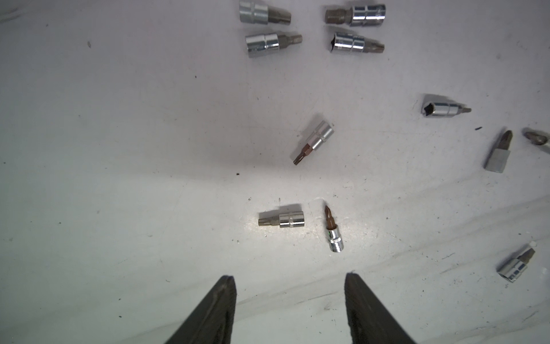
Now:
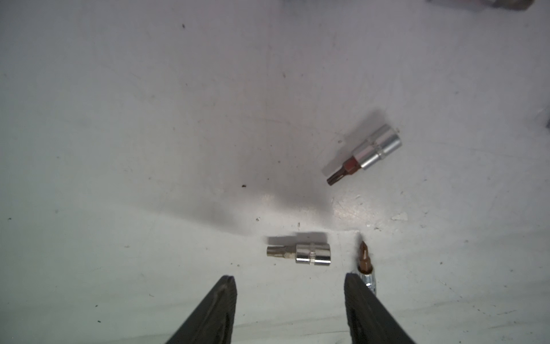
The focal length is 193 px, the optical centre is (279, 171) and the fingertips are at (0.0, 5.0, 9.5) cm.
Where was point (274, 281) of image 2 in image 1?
[266, 251]
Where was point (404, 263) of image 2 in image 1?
[360, 222]
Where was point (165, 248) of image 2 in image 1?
[180, 234]
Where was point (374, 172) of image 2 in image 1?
[324, 153]
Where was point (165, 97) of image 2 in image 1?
[182, 119]
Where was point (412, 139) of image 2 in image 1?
[342, 129]
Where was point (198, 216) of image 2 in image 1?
[205, 203]
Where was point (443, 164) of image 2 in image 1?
[366, 143]
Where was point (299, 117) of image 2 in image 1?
[270, 122]
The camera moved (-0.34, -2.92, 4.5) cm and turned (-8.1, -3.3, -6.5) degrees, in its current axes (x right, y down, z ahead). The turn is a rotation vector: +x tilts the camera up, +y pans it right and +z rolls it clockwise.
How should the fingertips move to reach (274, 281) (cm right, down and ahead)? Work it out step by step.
Match in image 1: (266, 251)
Lens distortion: small
Corrected for the turn = (266, 251) rotated by (8.1, 3.3, 6.5) degrees = (270, 219)
Parallax in y = 219 − 281 = -62 px
Pixels from centre = 219 − 171 = 48 px
Depth = (focal length × move down − pixels from centre × move ahead) / parallax = (193 × (-2.92) − 48 × 4.5) / (-62) = (-563.56 − 216) / (-62) = -779.56 / (-62) = 12.6 cm
Right of the camera ≈ -0.3 cm
Down from the camera ≈ 6.8 cm
Offset = (right, down, depth) − fingertips = (-0.3, 6.8, 12.6) − (0.0, 5.0, 9.5) = (-0.3, 1.8, 3.1) cm
If I closed now, would that point be between the fingertips? no
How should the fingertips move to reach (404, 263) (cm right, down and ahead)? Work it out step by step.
Match in image 1: (360, 222)
Lens distortion: small
Corrected for the turn = (360, 222) rotated by (8.1, 3.3, 6.5) degrees = (366, 204)
Parallax in y = 204 − 263 = -59 px
Pixels from centre = 204 − 171 = 33 px
Depth = (focal length × move down − pixels from centre × move ahead) / parallax = (193 × (-2.92) − 33 × 4.5) / (-59) = (-563.56 − 148.5) / (-59) = -712.06 / (-59) = 12.1 cm
Right of the camera ≈ 7.8 cm
Down from the camera ≈ 5.5 cm
Offset = (right, down, depth) − fingertips = (7.8, 5.5, 12.1) − (0.0, 5.0, 9.5) = (7.8, 0.5, 2.6) cm
If I closed now, would that point be between the fingertips? no
